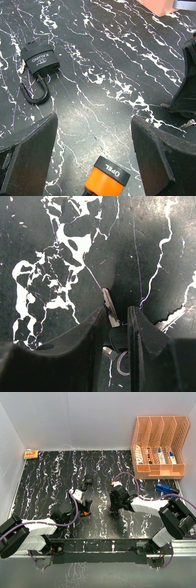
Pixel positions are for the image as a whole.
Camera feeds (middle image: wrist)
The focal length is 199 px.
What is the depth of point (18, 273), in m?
0.159
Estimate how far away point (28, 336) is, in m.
0.174
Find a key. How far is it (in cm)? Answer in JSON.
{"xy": [111, 312], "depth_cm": 15.4}
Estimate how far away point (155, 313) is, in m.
0.150
